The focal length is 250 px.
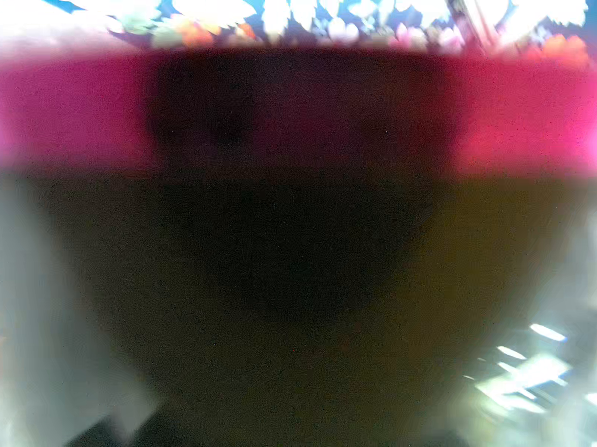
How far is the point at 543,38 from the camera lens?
539 millimetres

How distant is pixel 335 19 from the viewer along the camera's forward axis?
0.477 m

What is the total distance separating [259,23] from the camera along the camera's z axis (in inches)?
17.25

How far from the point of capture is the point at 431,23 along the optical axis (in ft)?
1.748

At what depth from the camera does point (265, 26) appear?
17.44 inches

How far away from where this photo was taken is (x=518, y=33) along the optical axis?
0.553 m

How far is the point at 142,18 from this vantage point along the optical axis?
0.382 m

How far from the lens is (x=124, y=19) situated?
0.375 metres

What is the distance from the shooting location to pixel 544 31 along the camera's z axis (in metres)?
0.535
